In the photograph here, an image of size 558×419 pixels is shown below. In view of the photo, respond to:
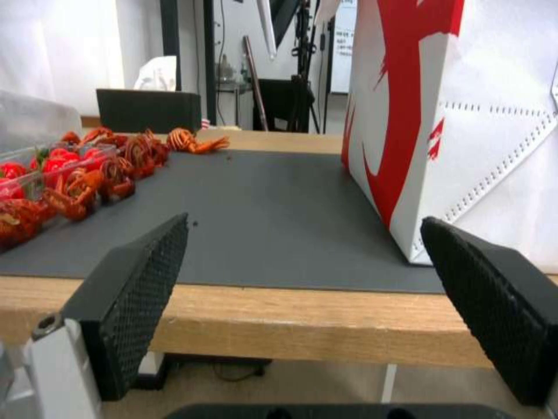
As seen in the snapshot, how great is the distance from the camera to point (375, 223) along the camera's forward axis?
0.961 feet

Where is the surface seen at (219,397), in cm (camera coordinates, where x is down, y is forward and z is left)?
(53.3, 108.1, 23.8)

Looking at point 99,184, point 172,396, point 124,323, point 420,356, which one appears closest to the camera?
point 124,323

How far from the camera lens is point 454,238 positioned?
3.95 inches

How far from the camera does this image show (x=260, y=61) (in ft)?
9.082

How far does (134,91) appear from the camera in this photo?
0.693 meters

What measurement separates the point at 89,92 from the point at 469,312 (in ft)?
3.069

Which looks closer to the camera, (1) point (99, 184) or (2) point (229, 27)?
(1) point (99, 184)

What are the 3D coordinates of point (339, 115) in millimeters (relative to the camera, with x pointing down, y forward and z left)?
(-705, 2760, -571)

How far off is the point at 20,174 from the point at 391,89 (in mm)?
402

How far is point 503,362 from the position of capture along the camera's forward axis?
8.2 cm

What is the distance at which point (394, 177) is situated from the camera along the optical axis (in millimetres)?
251

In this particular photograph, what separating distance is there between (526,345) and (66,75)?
0.987m

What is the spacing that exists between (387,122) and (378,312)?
146 mm

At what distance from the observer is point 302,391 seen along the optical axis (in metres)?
1.115

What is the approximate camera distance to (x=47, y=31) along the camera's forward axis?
76.0 centimetres

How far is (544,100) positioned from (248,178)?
322mm

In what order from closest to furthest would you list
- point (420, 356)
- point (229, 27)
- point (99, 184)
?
point (420, 356), point (99, 184), point (229, 27)

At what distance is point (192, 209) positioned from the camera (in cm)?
31.6

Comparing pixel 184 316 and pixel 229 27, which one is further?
pixel 229 27

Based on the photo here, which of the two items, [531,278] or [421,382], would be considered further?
[421,382]

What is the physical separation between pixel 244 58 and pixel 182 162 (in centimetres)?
250.8

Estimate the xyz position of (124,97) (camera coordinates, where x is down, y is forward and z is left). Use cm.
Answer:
(-21.4, 69.7, 39.0)
